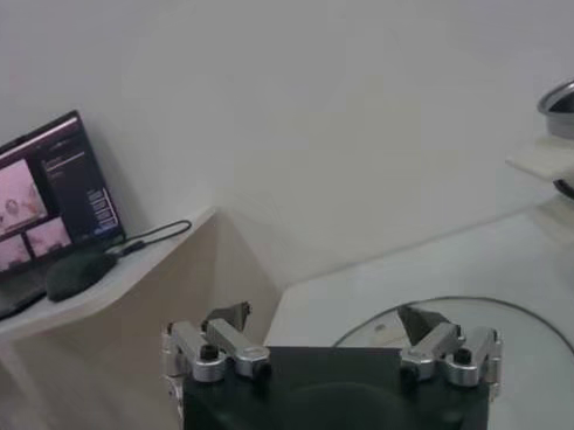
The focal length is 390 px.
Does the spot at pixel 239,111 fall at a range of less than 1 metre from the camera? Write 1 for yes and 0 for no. 1
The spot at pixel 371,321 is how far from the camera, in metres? Around 0.515 metres.
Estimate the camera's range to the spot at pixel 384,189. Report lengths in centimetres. 65.5 centimetres from the camera.
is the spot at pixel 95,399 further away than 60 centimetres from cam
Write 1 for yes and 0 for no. 1
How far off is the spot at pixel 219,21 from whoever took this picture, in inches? It's 25.2 inches away.
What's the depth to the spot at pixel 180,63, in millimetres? Roughly 675 millimetres from the viewpoint.
